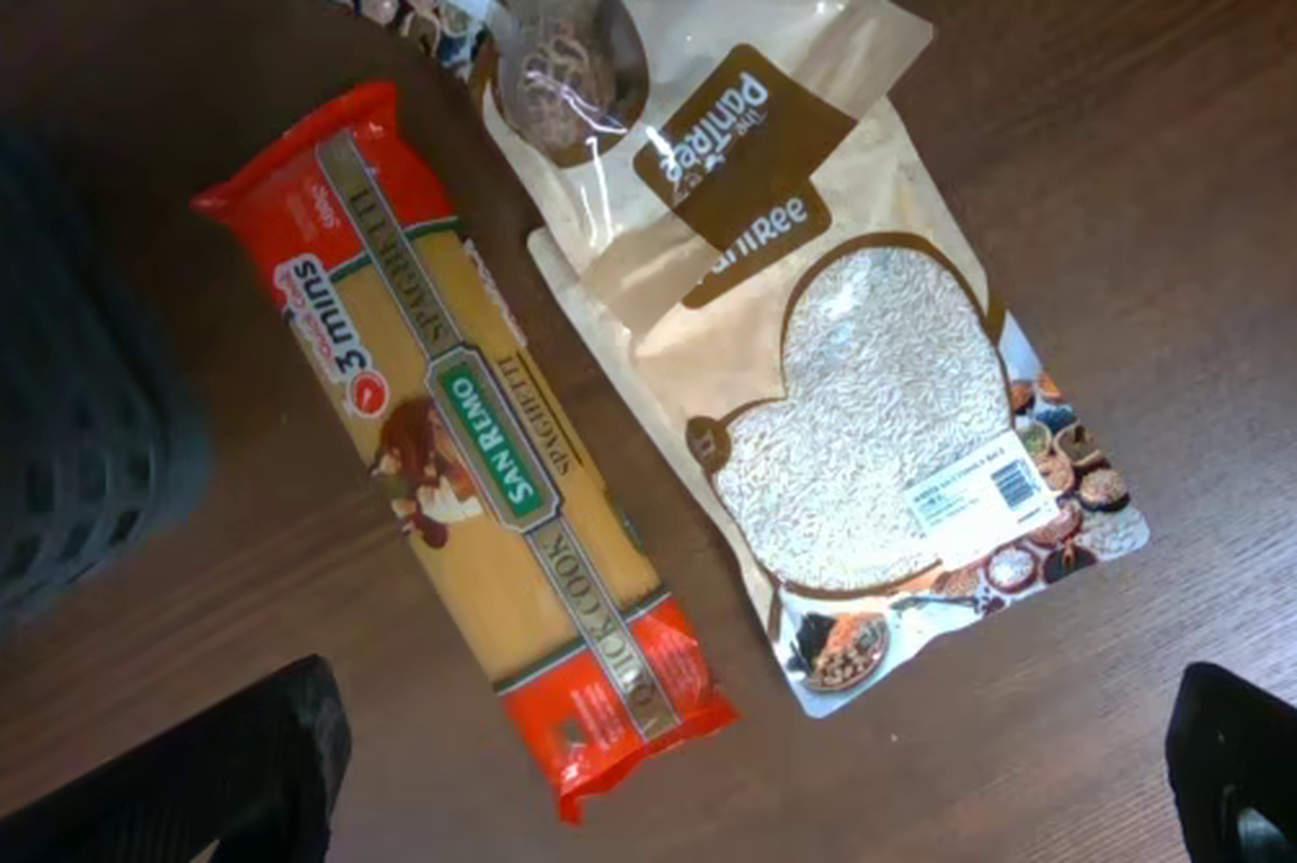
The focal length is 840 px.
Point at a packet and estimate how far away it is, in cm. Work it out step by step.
Position in the image: (334, 207)
Edge pixels: (286, 135), (657, 750)
Size in the image = √((657 - 286)² + (750 - 135)²) = 718 px
Real size ≈ 29.7 cm
Depth = focal length · real size / size in the image = 840 · 29.7 / 718 = 34.7 cm
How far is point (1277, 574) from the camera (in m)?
0.334
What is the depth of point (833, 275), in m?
0.338
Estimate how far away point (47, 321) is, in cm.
32.7
